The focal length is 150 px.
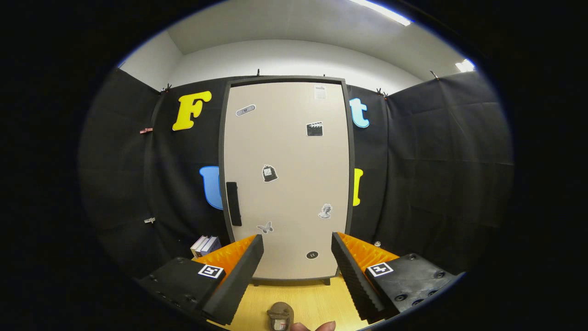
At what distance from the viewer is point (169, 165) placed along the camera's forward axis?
718 millimetres

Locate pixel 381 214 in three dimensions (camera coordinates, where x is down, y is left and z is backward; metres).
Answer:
(0.388, -0.654, -1.002)

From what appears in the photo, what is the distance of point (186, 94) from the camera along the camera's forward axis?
2.338 feet

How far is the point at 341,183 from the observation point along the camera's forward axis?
1.297 ft

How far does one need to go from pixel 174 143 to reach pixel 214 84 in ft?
1.75

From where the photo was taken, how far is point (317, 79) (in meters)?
0.37

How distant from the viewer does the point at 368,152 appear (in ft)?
3.22

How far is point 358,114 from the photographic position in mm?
950

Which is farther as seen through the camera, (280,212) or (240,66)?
(240,66)

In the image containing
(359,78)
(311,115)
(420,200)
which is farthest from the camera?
(359,78)

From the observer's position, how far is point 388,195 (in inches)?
37.87

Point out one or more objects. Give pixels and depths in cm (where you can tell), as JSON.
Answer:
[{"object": "dark handle", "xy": [234, 204], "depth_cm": 37.8}, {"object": "shoe cabinet", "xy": [287, 179], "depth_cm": 38.9}, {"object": "wooden floor", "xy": [317, 301]}]

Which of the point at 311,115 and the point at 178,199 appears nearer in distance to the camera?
the point at 311,115

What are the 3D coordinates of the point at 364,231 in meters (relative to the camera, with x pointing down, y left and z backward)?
(0.537, -0.524, -1.021)

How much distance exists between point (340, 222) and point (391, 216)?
2.654 ft

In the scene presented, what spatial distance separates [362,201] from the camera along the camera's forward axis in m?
1.00

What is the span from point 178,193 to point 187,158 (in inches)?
10.57

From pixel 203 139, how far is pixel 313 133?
0.73m
